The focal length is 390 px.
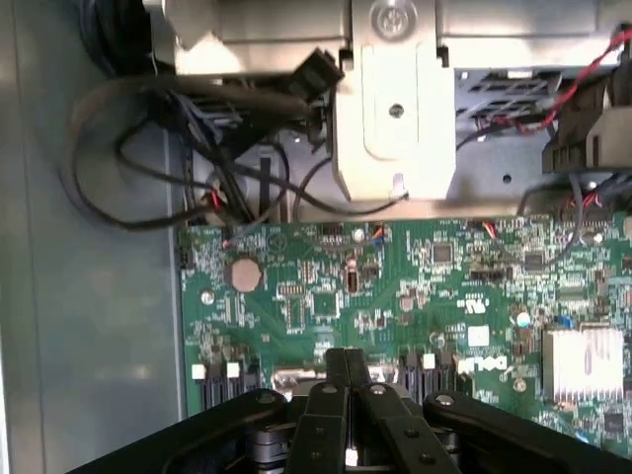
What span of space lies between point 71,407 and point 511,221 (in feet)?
0.803

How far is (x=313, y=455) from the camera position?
0.075 m

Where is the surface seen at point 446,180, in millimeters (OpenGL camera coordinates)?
(53, 25, -158)

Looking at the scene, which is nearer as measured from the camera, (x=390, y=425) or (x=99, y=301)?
(x=390, y=425)

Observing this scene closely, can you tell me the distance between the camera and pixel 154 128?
0.695ft

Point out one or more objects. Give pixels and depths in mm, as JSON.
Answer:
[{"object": "finned heatsink", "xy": [585, 364], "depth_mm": 236}]

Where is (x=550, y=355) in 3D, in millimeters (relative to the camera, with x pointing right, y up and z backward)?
(145, -71, -237)

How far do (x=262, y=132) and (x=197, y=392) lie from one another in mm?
163

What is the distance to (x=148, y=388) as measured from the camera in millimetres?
197

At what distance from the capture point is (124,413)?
0.171 metres

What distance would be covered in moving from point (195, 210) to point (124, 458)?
14.3 centimetres

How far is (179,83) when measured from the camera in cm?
14.1

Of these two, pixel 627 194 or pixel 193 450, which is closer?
pixel 193 450

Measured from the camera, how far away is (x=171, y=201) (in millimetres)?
232

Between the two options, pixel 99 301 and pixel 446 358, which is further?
pixel 446 358

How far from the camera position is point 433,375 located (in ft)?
0.790

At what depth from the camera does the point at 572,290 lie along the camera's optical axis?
0.801 ft

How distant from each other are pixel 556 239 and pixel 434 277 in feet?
0.266
